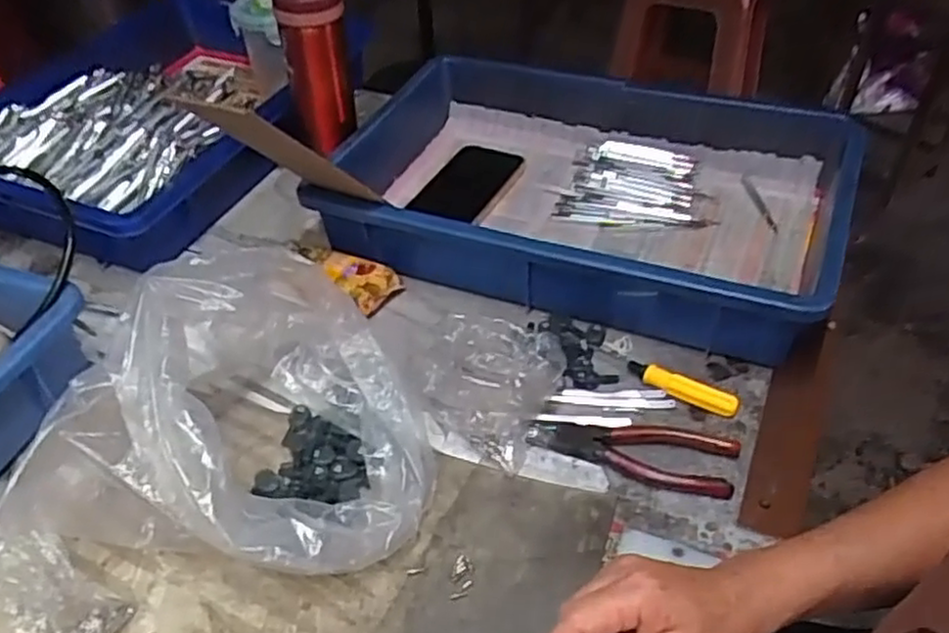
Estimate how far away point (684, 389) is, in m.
0.534
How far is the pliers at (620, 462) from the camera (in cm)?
50.6
